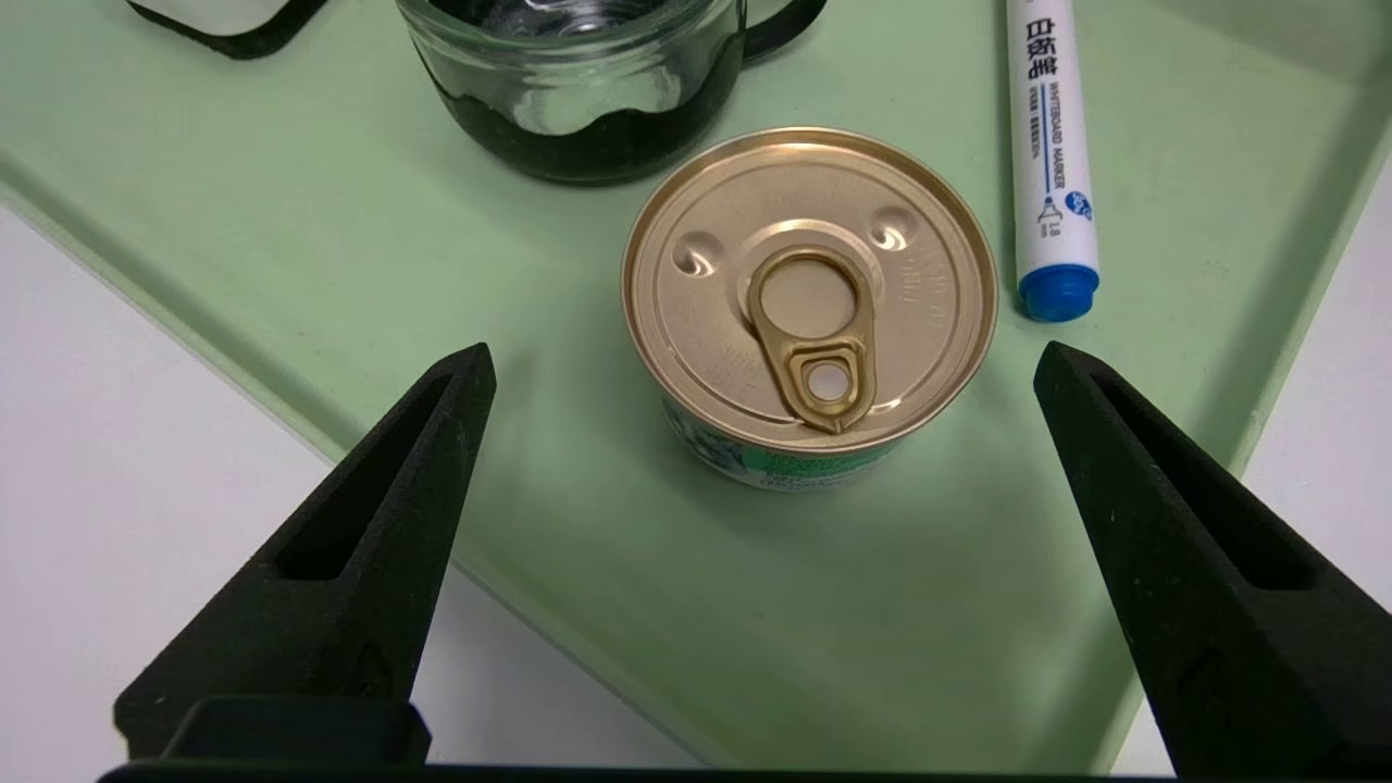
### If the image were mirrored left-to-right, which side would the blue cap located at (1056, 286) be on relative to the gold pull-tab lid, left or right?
left

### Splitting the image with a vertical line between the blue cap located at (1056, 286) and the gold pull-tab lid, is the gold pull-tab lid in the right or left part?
left

